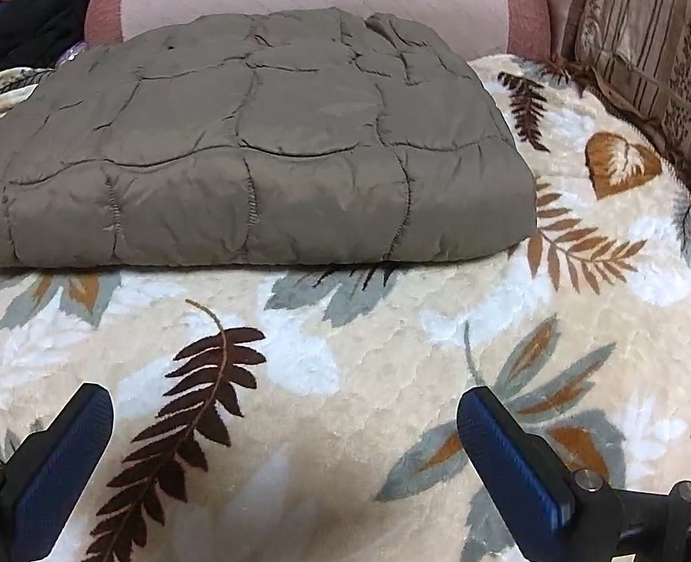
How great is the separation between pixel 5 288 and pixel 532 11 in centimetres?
81.7

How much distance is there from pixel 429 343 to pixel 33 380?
0.904 ft

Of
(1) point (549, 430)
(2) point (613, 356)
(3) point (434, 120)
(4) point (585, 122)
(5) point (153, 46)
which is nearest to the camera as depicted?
(1) point (549, 430)

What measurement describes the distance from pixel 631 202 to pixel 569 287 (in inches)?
6.67

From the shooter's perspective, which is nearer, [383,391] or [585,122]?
[383,391]

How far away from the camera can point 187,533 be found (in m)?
0.18

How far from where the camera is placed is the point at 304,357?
261mm

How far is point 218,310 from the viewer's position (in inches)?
11.17

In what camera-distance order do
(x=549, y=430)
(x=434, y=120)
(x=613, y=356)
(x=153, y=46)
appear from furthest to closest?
1. (x=153, y=46)
2. (x=434, y=120)
3. (x=613, y=356)
4. (x=549, y=430)

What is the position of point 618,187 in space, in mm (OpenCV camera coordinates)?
(296, -95, 374)

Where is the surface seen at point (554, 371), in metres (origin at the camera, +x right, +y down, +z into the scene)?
(0.136, 0.058, 0.244)

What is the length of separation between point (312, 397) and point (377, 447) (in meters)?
0.05

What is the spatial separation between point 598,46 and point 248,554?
756 millimetres

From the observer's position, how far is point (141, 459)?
0.667 ft

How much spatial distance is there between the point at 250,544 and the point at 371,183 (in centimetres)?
21.4

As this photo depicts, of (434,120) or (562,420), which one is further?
(434,120)

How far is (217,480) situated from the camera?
0.20m

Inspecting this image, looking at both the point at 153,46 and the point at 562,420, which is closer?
the point at 562,420

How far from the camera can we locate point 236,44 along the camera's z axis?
0.34 m

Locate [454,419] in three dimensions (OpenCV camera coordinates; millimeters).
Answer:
(65, 80, 233)

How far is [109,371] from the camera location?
24.3 cm

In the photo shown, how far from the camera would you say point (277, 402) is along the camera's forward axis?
0.781 feet

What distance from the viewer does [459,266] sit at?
0.31 meters
